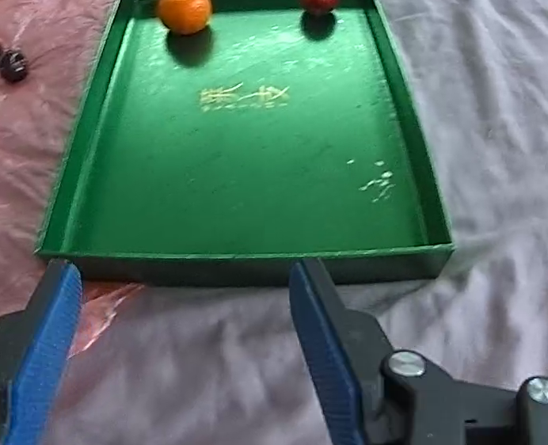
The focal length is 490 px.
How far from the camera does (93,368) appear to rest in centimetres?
23.4

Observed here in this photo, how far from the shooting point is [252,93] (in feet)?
1.130

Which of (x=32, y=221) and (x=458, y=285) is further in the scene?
(x=32, y=221)

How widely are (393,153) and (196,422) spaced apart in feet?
0.659

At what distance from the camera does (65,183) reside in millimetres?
274

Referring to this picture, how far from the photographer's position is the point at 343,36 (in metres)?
0.379

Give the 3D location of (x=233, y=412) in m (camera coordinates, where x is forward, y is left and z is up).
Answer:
(0.222, 0.016, -0.092)

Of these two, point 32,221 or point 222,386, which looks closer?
point 222,386

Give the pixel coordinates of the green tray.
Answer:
(404, 104)

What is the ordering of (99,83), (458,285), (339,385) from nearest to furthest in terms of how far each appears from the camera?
(339,385) < (458,285) < (99,83)

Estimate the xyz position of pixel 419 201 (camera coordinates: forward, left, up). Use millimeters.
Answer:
(288, -88, 10)

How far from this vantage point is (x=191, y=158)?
31.2 centimetres

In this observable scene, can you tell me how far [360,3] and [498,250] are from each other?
257 millimetres

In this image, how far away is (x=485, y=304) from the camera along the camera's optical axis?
0.242m

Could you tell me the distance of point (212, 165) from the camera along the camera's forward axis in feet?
1.015

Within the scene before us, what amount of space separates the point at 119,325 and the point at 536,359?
0.717 ft

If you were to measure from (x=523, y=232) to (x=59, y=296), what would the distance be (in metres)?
0.255

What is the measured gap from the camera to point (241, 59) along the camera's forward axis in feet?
1.196
